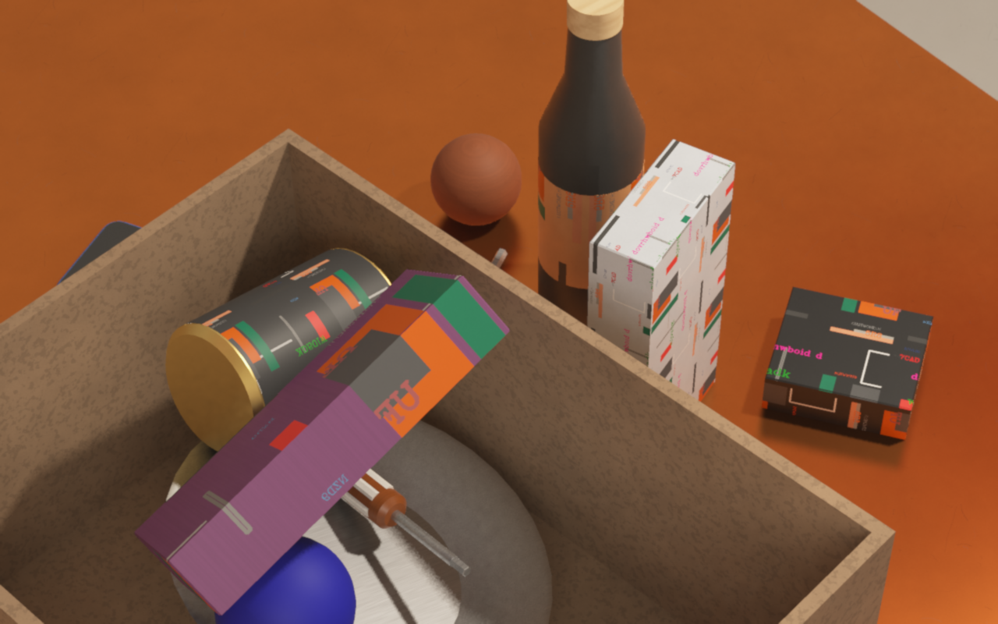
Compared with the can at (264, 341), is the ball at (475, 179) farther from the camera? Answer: yep
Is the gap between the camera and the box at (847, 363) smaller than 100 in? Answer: yep
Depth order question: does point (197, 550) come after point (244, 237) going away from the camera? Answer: nope
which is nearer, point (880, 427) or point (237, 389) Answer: point (237, 389)
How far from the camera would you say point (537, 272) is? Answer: 52.0 in
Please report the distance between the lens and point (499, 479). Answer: 45.3 in
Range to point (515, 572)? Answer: 44.0 in
